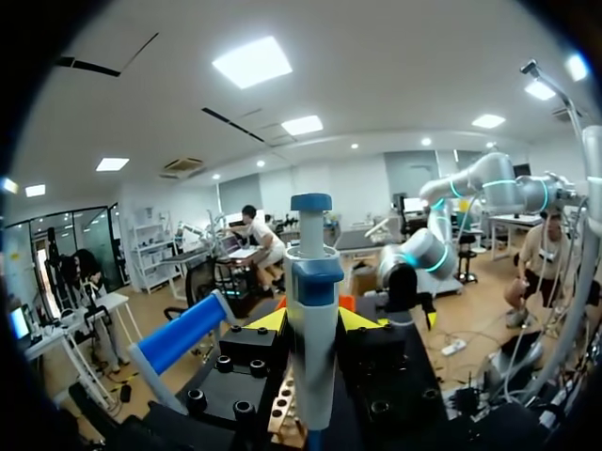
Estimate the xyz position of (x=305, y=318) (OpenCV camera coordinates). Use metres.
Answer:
(-0.002, 0.035, 0.079)

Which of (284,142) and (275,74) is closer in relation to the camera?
(275,74)

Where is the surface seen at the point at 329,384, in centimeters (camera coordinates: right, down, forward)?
(1.0, 7.7, 8.2)

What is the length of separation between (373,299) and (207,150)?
12.369ft

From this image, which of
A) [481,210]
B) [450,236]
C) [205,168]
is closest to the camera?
[450,236]

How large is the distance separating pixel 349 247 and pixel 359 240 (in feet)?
1.29

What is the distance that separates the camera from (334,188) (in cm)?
537.7

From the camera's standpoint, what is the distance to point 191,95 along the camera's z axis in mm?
1451

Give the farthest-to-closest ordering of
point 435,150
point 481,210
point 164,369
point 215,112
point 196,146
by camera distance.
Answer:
point 435,150 > point 481,210 > point 196,146 > point 215,112 > point 164,369

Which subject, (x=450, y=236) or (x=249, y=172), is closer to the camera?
(x=450, y=236)

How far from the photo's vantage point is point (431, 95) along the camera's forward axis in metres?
1.93

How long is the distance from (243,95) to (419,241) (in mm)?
2348

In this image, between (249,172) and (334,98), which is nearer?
(334,98)

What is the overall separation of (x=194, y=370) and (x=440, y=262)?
1.97 m

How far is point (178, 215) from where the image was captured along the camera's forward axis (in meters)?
4.56

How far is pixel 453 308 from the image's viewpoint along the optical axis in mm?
1669

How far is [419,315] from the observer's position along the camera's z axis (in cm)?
176.3

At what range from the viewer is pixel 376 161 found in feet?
16.69

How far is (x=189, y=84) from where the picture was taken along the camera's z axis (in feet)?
4.12

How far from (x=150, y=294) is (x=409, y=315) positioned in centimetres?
455.8

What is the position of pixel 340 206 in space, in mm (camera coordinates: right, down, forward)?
(791, -797, 5405)

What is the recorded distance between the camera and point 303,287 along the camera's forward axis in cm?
7.8

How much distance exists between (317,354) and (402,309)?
398mm
